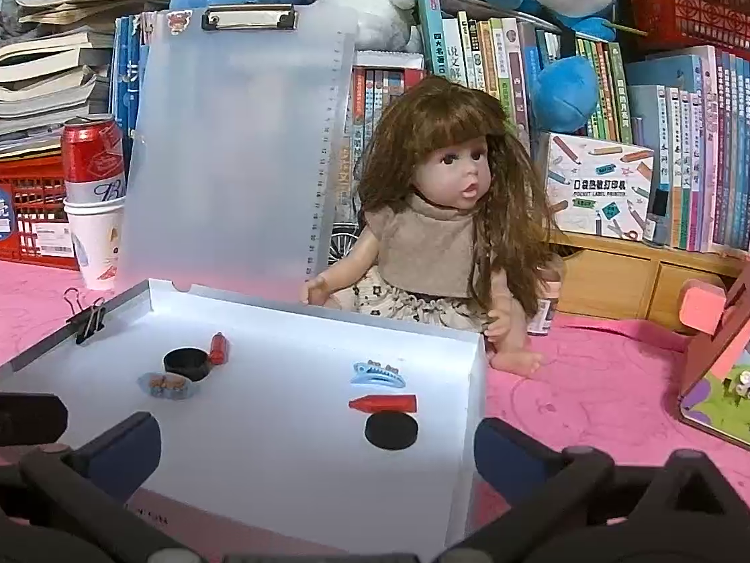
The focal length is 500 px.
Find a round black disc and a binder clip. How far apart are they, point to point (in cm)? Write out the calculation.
Round black disc: pixel (393, 432), depth ≈ 30.3 cm
Binder clip: pixel (86, 320), depth ≈ 36.5 cm
Difference in the image plane ≈ 23.9 cm
Depth difference = 36.5 - 30.3 = 6.2 cm
Total distance = √(difference in the image plane² + depth difference²) = √(23.9² + 6.2²) = 24.7 cm
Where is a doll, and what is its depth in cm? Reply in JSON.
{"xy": [452, 246], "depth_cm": 41.2}
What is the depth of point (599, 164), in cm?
42.8
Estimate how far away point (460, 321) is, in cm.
43.5
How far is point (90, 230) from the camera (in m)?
0.47
